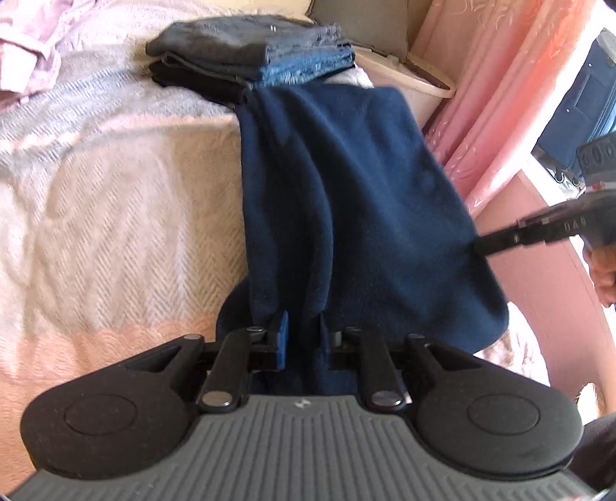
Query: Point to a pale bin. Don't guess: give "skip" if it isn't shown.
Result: column 416, row 86
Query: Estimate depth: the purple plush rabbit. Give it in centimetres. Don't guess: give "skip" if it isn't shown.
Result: skip
